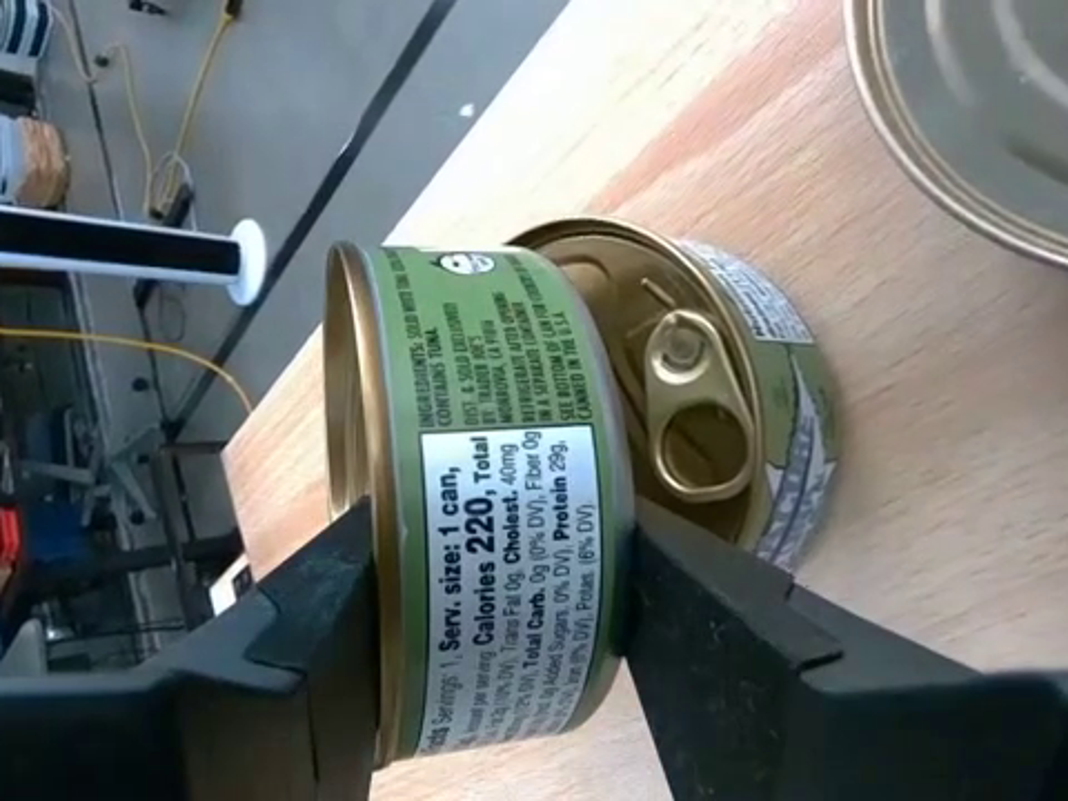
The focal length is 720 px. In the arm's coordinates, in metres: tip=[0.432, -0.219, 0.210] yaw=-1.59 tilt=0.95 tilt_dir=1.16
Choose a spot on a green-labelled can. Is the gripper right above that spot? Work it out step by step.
Green-labelled can: at (472, 408)
Spot straight below the gripper: (746, 480)
Error right in the picture ≈ 0.012 m (measured parallel to the ground, though from here the point appears left of the landing spot)
Error up in the picture ≈ 0.018 m
Picture right, in the arm's axes = (cos(yaw), sin(yaw)) = (cos(-1.59), sin(-1.59)) = (-0.019, -1.000)
Picture up, in the arm's axes = (-sin(yaw), cos(yaw)) = (1.000, -0.019)
Move = error right × picture right + error up × picture up = 0.012 × (-0.019, -1.000) + 0.018 × (1.000, -0.019) = (0.018, -0.012) m
Target = tip + move = (0.432, -0.219) + (0.018, -0.012) = (0.450, -0.231) m
Distance to move = √(0.018² + (-0.012)²) = 0.022 m
Lined up (within 0.02 m)? 0.022 ≥ 0.02, so no
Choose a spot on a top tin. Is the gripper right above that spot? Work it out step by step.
Top tin: at (997, 81)
Spot straight below the gripper: (746, 480)
Error right in the picture ≈ 0.052 m
Error up in the picture ≈ 0.057 m
Picture right, in the arm's axes = (cos(yaw), sin(yaw)) = (cos(-1.59), sin(-1.59)) = (-0.019, -1.000)
Picture up, in the arm's axes = (-sin(yaw), cos(yaw)) = (1.000, -0.019)
Move = error right × picture right + error up × picture up = 0.052 × (-0.019, -1.000) + 0.057 × (1.000, -0.019) = (0.056, -0.053) m
Target = tip + move = (0.432, -0.219) + (0.056, -0.053) = (0.488, -0.272) m
Distance to move = √(0.056² + (-0.053)²) = 0.077 m
Lined up (within 0.02 m)? 0.077 ≥ 0.02, so no
